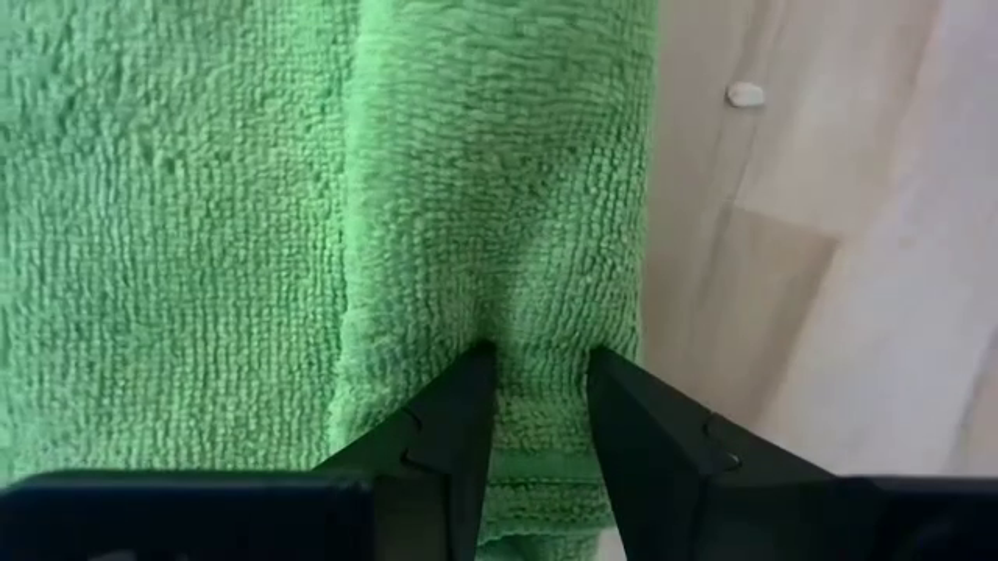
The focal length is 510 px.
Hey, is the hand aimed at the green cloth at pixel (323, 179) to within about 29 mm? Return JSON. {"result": false}
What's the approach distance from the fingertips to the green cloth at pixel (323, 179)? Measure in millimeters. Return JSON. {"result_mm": 11}
